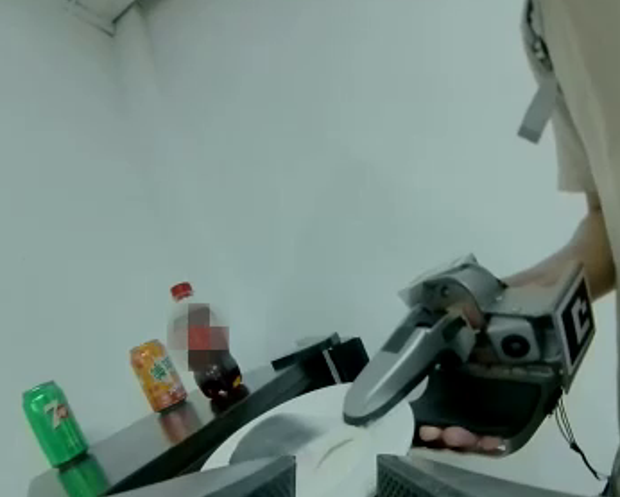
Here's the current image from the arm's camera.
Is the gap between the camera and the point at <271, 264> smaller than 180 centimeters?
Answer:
Yes.
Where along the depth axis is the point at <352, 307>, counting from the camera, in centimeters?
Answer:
It's about 70.9 centimeters away.
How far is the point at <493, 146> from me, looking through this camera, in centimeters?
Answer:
67.5 centimeters from the camera.
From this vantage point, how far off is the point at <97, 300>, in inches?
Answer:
Approximately 21.2 inches.
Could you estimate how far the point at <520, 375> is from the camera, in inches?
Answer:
It's 5.4 inches away.
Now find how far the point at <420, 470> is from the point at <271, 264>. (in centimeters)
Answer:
Just about 73.7 centimeters.
